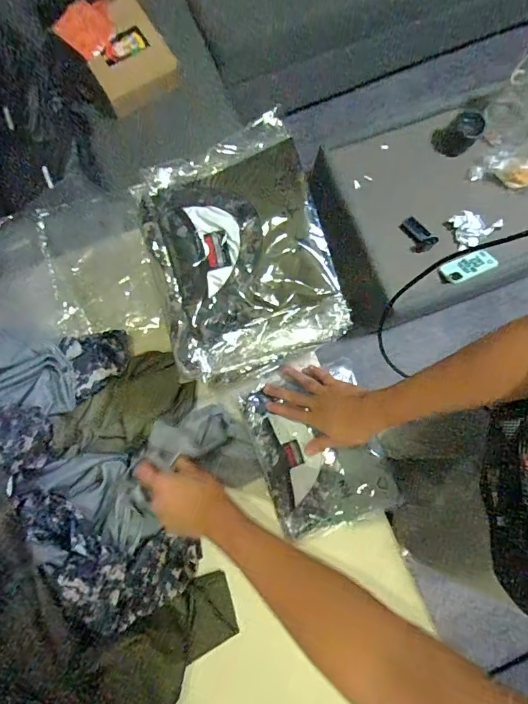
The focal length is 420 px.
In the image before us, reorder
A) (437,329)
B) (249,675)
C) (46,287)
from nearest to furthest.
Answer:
(46,287) → (249,675) → (437,329)

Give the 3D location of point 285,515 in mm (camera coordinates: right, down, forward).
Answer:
(33, 249, 649)

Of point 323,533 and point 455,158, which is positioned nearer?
point 323,533

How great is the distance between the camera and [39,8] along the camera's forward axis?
103.4 cm

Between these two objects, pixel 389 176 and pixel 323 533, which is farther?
pixel 389 176

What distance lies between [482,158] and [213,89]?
875 mm

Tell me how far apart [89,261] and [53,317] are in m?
0.112

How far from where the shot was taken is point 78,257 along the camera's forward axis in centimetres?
71.0

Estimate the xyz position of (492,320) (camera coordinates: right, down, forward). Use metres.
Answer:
(0.750, -0.102, 1.397)

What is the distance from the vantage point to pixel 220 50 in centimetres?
131.6

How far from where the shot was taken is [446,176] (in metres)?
1.250

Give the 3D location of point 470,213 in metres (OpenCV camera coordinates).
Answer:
(0.591, -0.397, 1.217)

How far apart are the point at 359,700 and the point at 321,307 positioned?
1.149 ft

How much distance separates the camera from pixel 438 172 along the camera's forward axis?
1.256m

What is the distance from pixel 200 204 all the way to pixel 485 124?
113.7 cm

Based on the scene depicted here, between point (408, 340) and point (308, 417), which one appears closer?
point (308, 417)

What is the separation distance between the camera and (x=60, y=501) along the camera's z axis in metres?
0.602

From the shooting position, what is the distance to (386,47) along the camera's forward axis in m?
1.510

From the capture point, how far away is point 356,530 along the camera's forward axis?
2.133 ft

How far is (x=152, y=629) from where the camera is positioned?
57.9 cm

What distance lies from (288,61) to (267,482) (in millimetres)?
1411

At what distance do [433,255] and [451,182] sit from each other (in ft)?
0.742

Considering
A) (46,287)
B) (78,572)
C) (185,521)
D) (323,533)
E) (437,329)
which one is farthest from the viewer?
(437,329)
